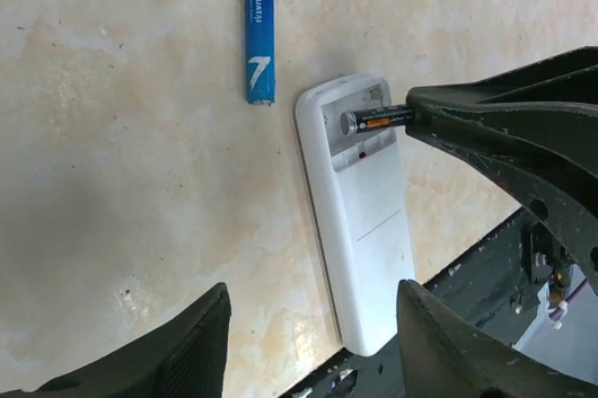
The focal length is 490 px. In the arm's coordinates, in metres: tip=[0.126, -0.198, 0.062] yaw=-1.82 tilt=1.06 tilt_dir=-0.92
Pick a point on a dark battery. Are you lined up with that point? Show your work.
Dark battery: pixel (387, 116)
Going straight down, the gripper lands at: (317, 292)
Gap right in the picture ≈ 0.073 m
Gap up in the picture ≈ 0.060 m
Picture right, in the arm's axes = (cos(yaw), sin(yaw)) = (cos(-1.82), sin(-1.82)) = (-0.247, -0.969)
Picture up, in the arm's axes = (-sin(yaw), cos(yaw)) = (0.969, -0.247)
Move = gap right × picture right + gap up × picture up = 0.073 × (-0.247, -0.969) + 0.060 × (0.969, -0.247) = (0.040, -0.086) m
New position = tip + move = (0.126, -0.198) + (0.040, -0.086) = (0.166, -0.284) m
Distance to move = √(0.040² + (-0.086)²) = 0.095 m
Lined up (within 0.02 m)? 0.095 ≥ 0.02, so no
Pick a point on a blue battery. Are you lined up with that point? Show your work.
Blue battery: pixel (261, 36)
Going straight down, the gripper lands at: (317, 292)
Gap right in the picture ≈ 0.016 m, after correcting for the viewing angle (in raw pixels, the point is left of the landing spot)
Gap up in the picture ≈ 0.086 m
Picture right, in the arm's axes = (cos(yaw), sin(yaw)) = (cos(-1.82), sin(-1.82)) = (-0.247, -0.969)
Picture up, in the arm's axes = (-sin(yaw), cos(yaw)) = (0.969, -0.247)
Move = gap right × picture right + gap up × picture up = 0.016 × (-0.247, -0.969) + 0.086 × (0.969, -0.247) = (0.079, -0.037) m
New position = tip + move = (0.126, -0.198) + (0.079, -0.037) = (0.205, -0.235) m
Distance to move = √(0.079² + (-0.037)²) = 0.087 m
Lined up (within 0.02 m)? 0.087 ≥ 0.02, so no
